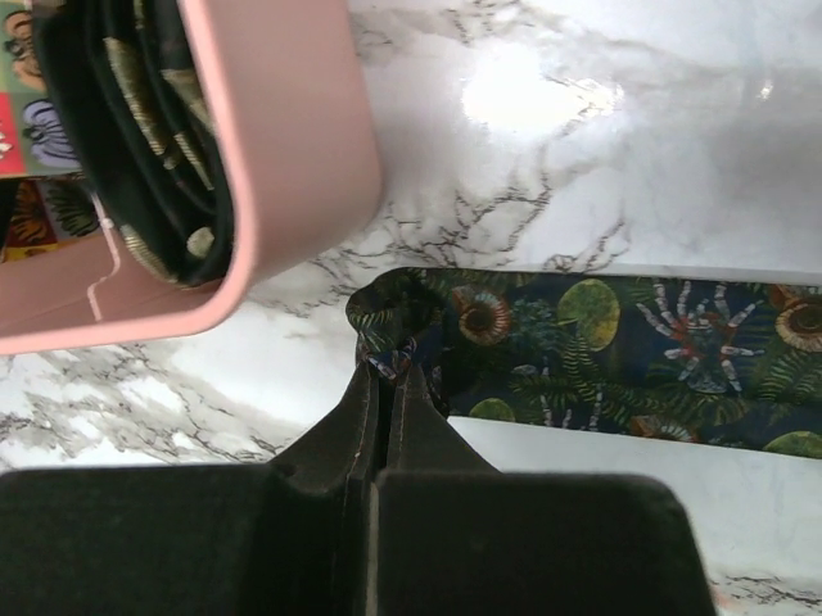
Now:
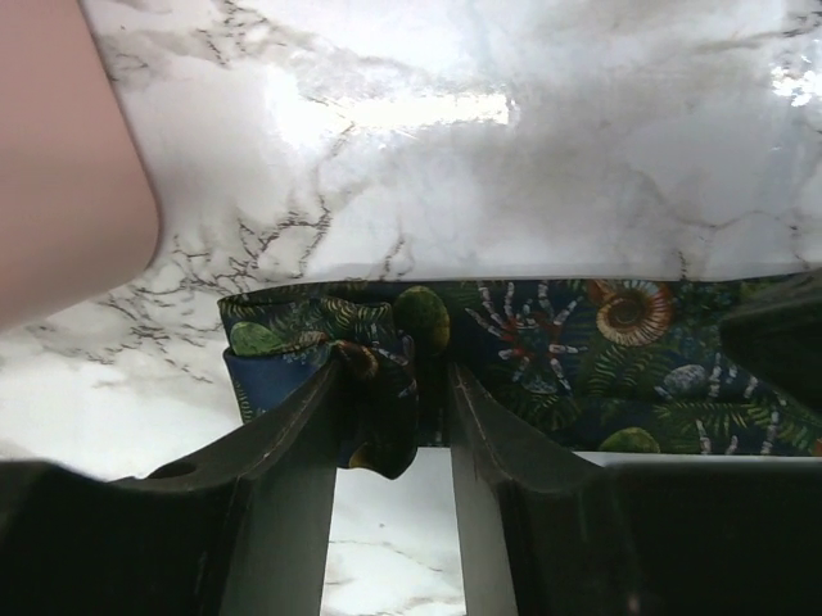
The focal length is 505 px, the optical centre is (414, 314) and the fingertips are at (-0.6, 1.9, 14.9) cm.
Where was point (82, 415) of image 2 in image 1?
[271, 361]
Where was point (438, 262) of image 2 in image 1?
[657, 246]
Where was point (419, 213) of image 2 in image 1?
[645, 197]
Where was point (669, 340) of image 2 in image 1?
out of view
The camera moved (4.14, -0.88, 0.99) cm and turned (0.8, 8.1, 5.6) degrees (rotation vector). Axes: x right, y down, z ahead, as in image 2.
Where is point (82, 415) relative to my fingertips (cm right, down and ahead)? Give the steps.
In image 1: (271, 361)
Lens distortion: small
With the camera's turn undone = (271, 361) rotated by (-0.8, -8.1, -5.6) degrees = (196, 389)
Shift in x = 196 - 82 = 114 px
Pixels from centre = 196 - 414 = -218 px
Depth = (focal length * move right - pixels from centre * move ahead) / shift = (505 * 4.14 - (-218) * 0.99) / 114 = (2090.7 - (-215.82)) / 114 = 2306.52 / 114 = 20.2 cm
Right of the camera ≈ -13.4 cm
Down from the camera ≈ 4.1 cm
Offset = (right, down, depth) - fingertips = (-13.4, 4.1, 20.2) - (-0.6, 1.9, 14.9) = (-12.8, 2.2, 5.3) cm
Would the fingertips close on that exact spot? no
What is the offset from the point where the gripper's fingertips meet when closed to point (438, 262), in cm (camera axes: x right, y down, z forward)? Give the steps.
In image 1: (657, 246)
Lens distortion: small
With the camera's turn undone = (657, 246) rotated by (-0.8, -8.1, -5.6) degrees = (567, 238)
Shift in x = 567 - 438 = 129 px
Pixels from centre = 567 - 414 = 153 px
Depth = (focal length * move right - pixels from centre * move ahead) / shift = (505 * 4.14 - 153 * 0.99) / 129 = (2090.7 - 151.47) / 129 = 1939.23 / 129 = 15.0 cm
Right of the camera = (x - centre x) * depth / focal length = (438 - 414) * 15.0 / 505 = 0.7 cm
Down from the camera = (y - centre y) * depth / focal length = (262 - 314) * 15.0 / 505 = -1.5 cm
Offset = (right, down, depth) - fingertips = (0.7, -1.5, 15.0) - (-0.6, 1.9, 14.9) = (1.3, -3.4, 0.1) cm
Would the fingertips close on that exact spot? no
